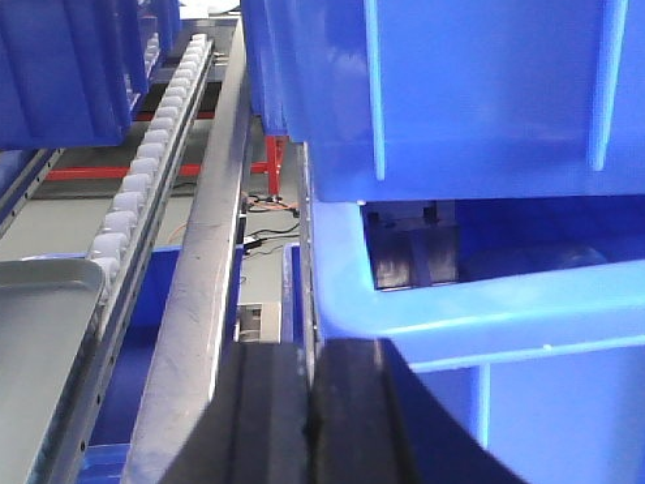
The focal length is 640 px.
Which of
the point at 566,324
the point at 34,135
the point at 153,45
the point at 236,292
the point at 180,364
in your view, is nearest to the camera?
the point at 566,324

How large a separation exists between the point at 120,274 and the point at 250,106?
0.311 meters

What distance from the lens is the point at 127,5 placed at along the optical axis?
2.361 ft

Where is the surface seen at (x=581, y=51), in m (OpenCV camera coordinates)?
(0.088, -0.065, 0.220)

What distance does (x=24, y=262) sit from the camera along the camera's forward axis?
46.5 centimetres

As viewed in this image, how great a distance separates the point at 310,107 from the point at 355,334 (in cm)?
9.1

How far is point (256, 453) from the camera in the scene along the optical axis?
83mm

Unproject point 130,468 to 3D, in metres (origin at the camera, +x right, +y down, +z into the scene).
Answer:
(-0.088, 0.104, 0.302)

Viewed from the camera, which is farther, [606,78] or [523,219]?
[523,219]

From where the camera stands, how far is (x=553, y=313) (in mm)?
180

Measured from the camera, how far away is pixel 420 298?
18.8 cm

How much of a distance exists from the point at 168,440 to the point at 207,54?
0.831 metres

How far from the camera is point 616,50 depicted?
0.700 ft

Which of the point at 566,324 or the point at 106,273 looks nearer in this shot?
the point at 566,324

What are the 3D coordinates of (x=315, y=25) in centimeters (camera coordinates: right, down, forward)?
(-0.2, -7.4, 21.6)

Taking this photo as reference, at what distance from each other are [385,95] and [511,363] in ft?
0.335

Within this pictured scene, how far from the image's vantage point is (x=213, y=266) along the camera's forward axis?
1.466 feet

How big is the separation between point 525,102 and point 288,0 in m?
0.092

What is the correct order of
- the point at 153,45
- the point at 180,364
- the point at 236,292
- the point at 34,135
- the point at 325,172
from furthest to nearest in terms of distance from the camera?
the point at 153,45, the point at 34,135, the point at 236,292, the point at 180,364, the point at 325,172

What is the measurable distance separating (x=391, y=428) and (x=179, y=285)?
358 millimetres

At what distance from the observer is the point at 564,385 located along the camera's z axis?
0.204 metres

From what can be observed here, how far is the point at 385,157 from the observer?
24.4 cm
